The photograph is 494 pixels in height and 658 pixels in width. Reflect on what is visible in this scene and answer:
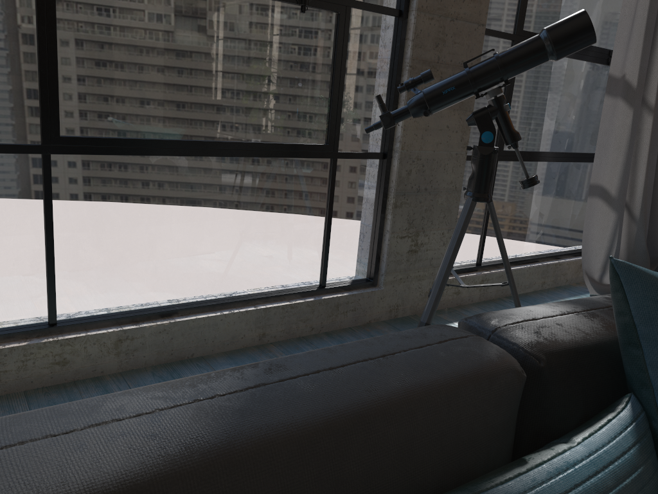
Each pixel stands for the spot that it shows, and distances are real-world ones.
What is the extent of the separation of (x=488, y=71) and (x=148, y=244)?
53.8 inches

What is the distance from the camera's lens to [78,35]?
182 cm

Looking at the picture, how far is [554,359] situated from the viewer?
96 cm

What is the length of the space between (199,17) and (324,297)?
1.28 meters

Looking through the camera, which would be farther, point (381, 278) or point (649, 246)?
point (649, 246)

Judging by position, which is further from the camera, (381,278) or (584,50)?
(584,50)

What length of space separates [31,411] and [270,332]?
1.84m

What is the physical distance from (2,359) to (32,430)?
1.49 metres

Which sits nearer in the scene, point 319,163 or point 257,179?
point 257,179

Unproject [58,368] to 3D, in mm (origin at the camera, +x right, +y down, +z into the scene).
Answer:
(-944, 424, 1986)

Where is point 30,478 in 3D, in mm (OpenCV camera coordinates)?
(-280, 217, 534)

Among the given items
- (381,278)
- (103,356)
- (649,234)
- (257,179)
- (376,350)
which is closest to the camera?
(376,350)

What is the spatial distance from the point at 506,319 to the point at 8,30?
5.40 feet

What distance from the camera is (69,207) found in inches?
76.4

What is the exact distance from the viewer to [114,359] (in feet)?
6.87

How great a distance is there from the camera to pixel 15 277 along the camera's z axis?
1899 millimetres

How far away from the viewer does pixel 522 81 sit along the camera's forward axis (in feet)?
10.1

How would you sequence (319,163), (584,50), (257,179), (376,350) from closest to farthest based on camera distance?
(376,350) < (257,179) < (319,163) < (584,50)

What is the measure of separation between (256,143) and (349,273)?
0.81m

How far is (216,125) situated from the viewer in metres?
2.16

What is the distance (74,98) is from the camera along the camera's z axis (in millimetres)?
1862

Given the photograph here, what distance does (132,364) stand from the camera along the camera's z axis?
2.14 meters

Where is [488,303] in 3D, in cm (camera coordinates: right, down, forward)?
(91, 32, 324)
